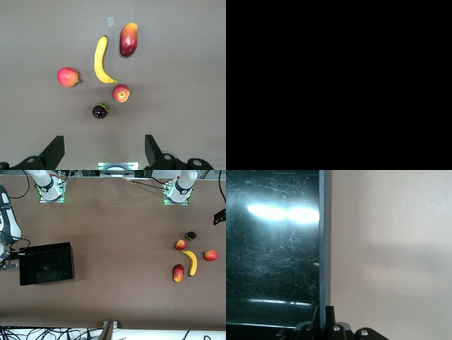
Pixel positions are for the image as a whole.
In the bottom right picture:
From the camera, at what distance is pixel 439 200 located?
0.702ft

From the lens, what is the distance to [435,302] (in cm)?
24.7

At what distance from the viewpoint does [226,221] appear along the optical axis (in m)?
0.20

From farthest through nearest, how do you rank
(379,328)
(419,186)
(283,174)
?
(379,328) → (419,186) → (283,174)

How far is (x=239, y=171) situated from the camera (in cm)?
19.4

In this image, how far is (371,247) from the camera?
0.23 m

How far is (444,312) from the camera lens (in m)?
0.25

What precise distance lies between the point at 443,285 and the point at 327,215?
0.21m

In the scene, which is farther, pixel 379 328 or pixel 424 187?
pixel 379 328

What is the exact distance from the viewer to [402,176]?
0.685 feet

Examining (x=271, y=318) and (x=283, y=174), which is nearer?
(x=283, y=174)

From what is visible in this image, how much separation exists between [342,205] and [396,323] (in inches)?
7.66

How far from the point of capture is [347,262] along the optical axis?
236 millimetres

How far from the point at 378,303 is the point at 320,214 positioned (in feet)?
0.61

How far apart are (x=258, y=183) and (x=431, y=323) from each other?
309 millimetres

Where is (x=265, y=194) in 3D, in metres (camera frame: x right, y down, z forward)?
(-0.087, -0.072, 0.196)

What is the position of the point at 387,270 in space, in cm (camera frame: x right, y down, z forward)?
(6.9, 2.2, 23.8)
